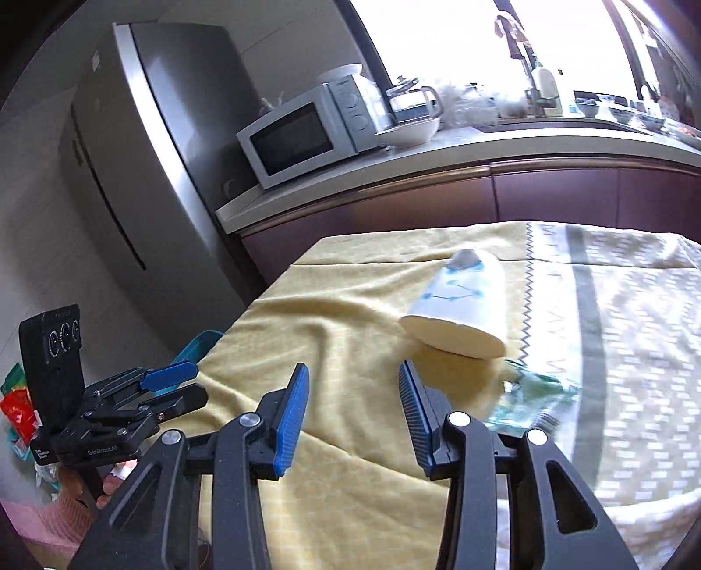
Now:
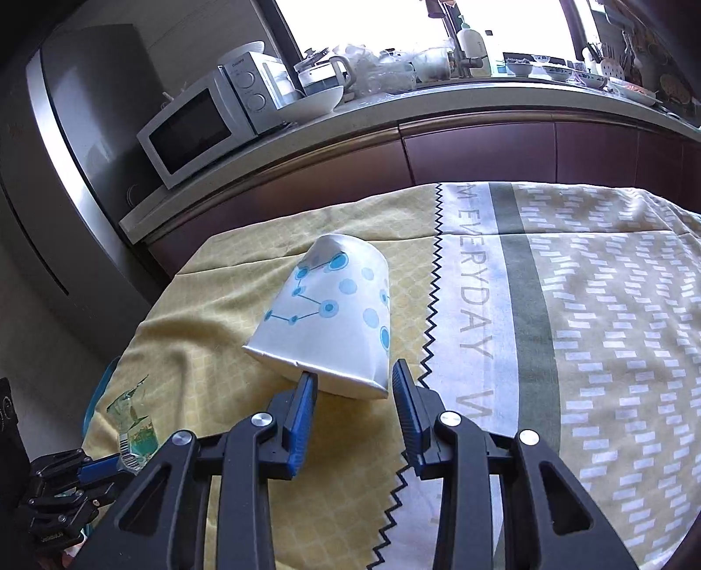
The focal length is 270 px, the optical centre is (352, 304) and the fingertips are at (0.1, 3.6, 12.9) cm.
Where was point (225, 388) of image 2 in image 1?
[370, 352]
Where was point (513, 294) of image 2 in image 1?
[579, 304]
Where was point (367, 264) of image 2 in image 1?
[496, 271]
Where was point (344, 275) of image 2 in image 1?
[484, 275]
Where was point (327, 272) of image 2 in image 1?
[472, 272]
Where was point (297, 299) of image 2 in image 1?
[452, 287]
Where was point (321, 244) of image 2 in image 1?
[464, 254]
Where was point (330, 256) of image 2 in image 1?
[472, 262]
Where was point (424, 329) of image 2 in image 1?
[522, 320]
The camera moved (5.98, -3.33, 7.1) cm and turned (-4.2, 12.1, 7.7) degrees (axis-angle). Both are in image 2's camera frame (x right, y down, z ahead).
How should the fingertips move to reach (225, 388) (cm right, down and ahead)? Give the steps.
Same point in image 1: (370, 352)
Lens distortion: too large to triangulate
Estimated depth ~ 16.9 cm
Right of the camera ~ -9.0 cm
Down from the camera ~ 6.0 cm
From the fingertips = (right, down, depth) - fingertips = (-9.0, 6.0, 16.9) - (0.1, 3.6, 12.9) = (-9.1, 2.4, 4.0) cm
Between the fingers? no
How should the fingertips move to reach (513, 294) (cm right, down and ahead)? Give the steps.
Same point in image 1: (579, 304)
Lens distortion: too large to triangulate
Estimated depth ~ 14.5 cm
Right of the camera ~ 9.9 cm
Down from the camera ~ -0.6 cm
From the fingertips = (right, down, depth) - fingertips = (9.9, -0.6, 14.5) - (0.1, 3.6, 12.9) = (9.8, -4.2, 1.6) cm
Between the fingers? no
